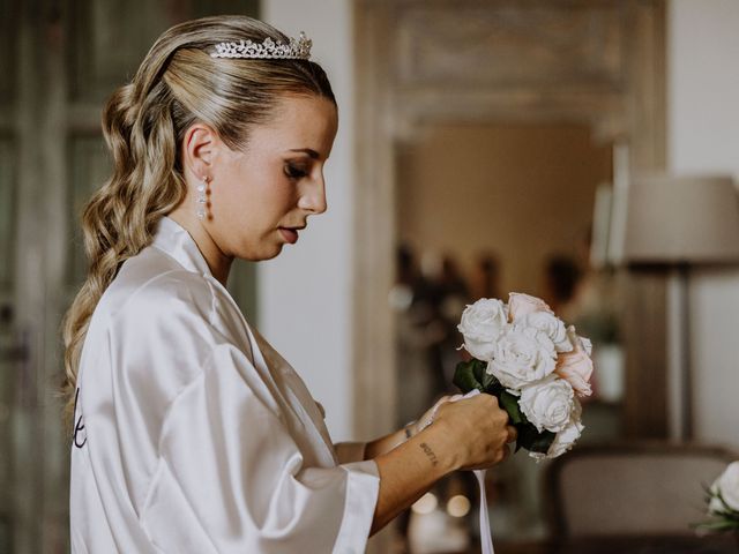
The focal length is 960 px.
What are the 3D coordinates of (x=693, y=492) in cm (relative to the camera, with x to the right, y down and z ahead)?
(100, 67, 296)

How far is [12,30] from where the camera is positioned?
4.31 metres

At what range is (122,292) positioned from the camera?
123cm

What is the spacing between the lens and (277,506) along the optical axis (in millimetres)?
1145

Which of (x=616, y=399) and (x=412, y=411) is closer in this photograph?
(x=616, y=399)

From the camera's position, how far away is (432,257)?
7695mm

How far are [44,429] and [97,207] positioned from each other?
3.04 metres

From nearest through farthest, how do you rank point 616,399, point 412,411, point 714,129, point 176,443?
point 176,443, point 714,129, point 616,399, point 412,411

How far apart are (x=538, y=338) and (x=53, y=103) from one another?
3.48 metres

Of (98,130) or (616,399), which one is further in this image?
(616,399)

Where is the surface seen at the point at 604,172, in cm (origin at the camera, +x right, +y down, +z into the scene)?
(176, -78, 719)

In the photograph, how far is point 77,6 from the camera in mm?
4336

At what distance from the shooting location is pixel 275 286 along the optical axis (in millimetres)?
4207

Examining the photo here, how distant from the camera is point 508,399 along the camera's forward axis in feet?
4.51

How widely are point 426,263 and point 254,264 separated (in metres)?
3.53

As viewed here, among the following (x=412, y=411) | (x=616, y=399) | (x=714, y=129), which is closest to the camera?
(x=714, y=129)

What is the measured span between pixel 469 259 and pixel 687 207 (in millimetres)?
3903

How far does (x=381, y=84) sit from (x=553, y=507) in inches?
84.5

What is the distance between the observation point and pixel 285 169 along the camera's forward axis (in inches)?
52.3

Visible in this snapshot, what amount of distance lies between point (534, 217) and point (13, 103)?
4286 millimetres

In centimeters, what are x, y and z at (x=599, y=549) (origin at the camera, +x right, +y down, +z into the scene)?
(56, 66, 231)

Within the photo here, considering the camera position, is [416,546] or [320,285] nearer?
[320,285]

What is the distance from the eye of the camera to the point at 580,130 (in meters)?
7.14
